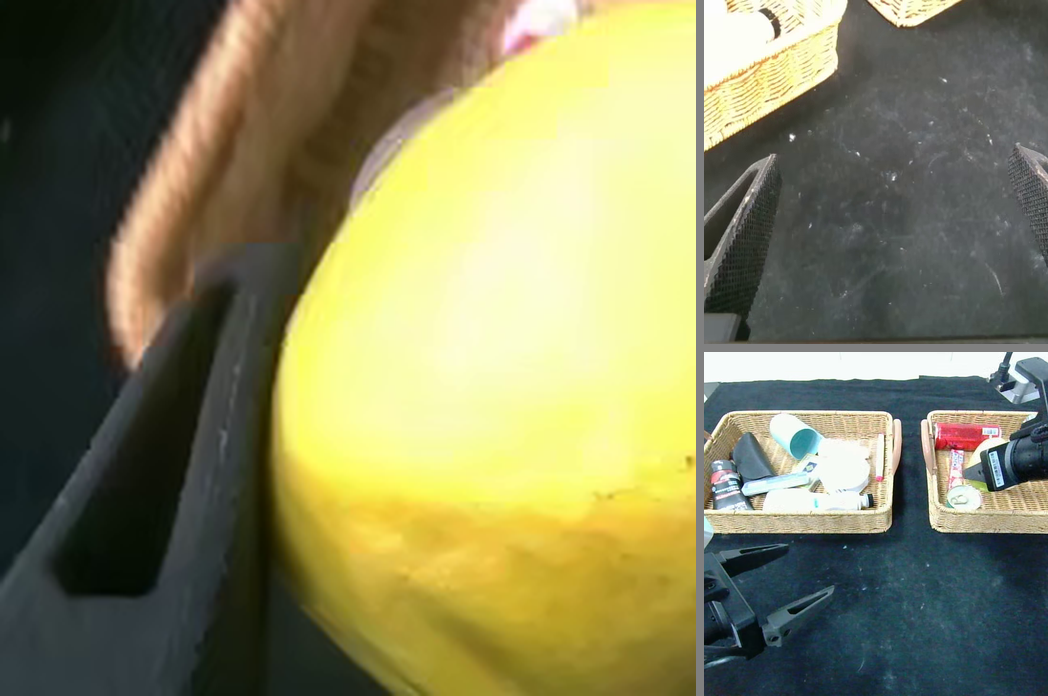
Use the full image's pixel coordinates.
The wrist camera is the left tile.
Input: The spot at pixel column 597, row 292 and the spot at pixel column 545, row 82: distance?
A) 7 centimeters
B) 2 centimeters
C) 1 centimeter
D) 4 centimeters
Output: B) 2 centimeters
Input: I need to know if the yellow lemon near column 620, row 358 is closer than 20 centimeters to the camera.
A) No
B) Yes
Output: B) Yes
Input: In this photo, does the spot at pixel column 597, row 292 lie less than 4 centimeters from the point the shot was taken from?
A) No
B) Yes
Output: A) No
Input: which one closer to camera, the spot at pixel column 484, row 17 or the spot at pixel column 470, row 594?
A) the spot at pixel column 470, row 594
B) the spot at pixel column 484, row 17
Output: A) the spot at pixel column 470, row 594
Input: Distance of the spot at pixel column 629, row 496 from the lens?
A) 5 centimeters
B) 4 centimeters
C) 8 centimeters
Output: C) 8 centimeters
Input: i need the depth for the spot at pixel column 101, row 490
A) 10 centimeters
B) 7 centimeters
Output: A) 10 centimeters
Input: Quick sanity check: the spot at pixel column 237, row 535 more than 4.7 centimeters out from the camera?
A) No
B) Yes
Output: B) Yes
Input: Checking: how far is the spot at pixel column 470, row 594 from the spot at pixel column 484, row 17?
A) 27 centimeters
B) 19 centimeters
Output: B) 19 centimeters
